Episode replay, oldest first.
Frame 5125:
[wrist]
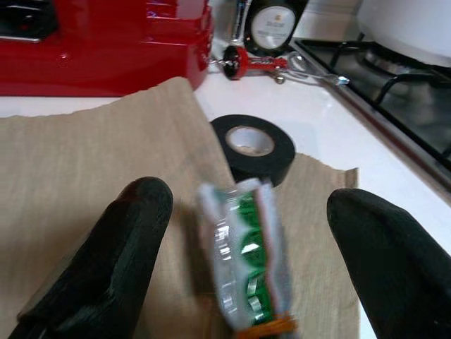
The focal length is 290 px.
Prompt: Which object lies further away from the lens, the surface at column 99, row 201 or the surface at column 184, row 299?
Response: the surface at column 99, row 201

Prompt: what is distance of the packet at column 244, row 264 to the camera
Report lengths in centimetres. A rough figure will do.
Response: 11 centimeters

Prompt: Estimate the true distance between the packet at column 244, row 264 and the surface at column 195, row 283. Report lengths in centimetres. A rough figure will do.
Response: 4 centimeters

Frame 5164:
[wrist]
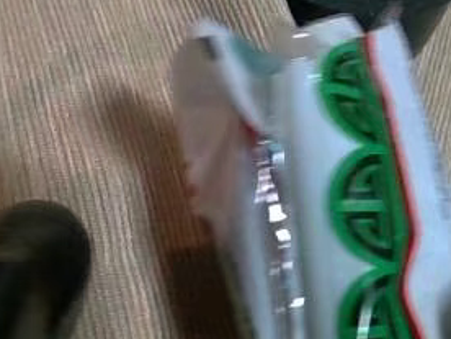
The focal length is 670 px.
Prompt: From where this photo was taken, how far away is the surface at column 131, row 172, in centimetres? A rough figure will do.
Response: 12 centimeters

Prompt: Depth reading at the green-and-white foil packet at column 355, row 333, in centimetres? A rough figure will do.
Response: 8 centimeters

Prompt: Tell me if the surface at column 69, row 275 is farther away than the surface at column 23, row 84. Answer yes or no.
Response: no

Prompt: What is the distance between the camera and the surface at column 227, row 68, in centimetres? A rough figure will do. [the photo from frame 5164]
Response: 9 centimeters

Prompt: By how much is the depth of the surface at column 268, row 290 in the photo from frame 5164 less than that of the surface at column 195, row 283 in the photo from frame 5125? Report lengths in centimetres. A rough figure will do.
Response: 5 centimeters

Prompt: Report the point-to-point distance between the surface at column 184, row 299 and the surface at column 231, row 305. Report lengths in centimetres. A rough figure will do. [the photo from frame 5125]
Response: 3 centimeters

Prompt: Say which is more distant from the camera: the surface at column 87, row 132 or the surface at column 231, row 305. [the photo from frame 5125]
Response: the surface at column 87, row 132

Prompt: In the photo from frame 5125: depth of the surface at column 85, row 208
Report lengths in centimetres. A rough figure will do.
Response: 17 centimeters

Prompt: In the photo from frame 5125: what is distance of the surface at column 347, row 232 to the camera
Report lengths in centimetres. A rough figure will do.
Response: 9 centimeters

